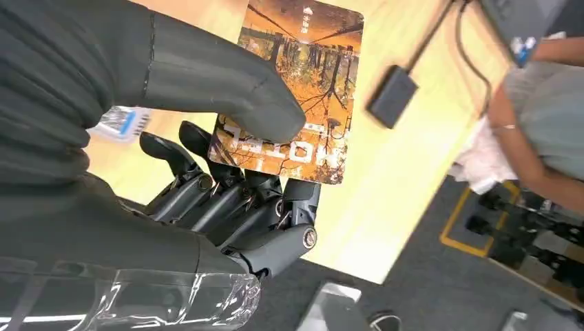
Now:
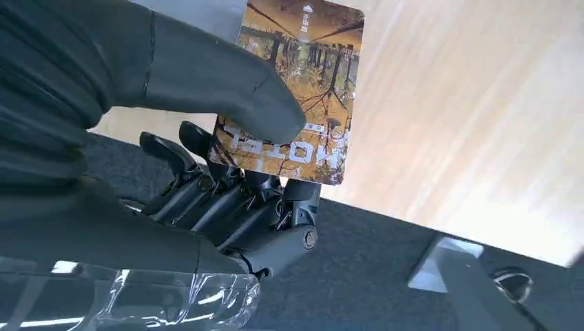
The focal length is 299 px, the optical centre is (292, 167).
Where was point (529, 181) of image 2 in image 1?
[343, 213]
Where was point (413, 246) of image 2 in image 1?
[300, 294]
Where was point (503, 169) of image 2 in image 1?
[323, 202]
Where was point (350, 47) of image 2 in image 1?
moved
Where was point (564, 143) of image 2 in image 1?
[362, 186]
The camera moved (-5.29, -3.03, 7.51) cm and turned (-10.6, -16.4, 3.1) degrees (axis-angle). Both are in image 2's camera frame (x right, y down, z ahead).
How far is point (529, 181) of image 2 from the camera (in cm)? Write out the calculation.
Match in image 1: (343, 213)
Lens distortion: small
Corrected for the turn = (343, 213) rotated by (10.6, 16.4, -3.1) degrees = (439, 153)
Shift in x = 439 − 529 = -90 px
Pixels from centre = 439 − 292 = 147 px
Depth = (focal length × move right − pixels from centre × move ahead) / shift = (299 × (-5.29) − 147 × 7.51) / (-90) = (-1581.71 − 1103.97) / (-90) = -2685.68 / (-90) = 29.8 cm
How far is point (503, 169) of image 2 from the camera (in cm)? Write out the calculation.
Match in image 1: (323, 202)
Lens distortion: small
Corrected for the turn = (323, 202) rotated by (10.6, 16.4, -3.1) degrees = (415, 142)
Shift in x = 415 − 503 = -88 px
Pixels from centre = 415 − 292 = 123 px
Depth = (focal length × move right − pixels from centre × move ahead) / shift = (299 × (-5.29) − 123 × 7.51) / (-88) = (-1581.71 − 923.73) / (-88) = -2505.44 / (-88) = 28.5 cm
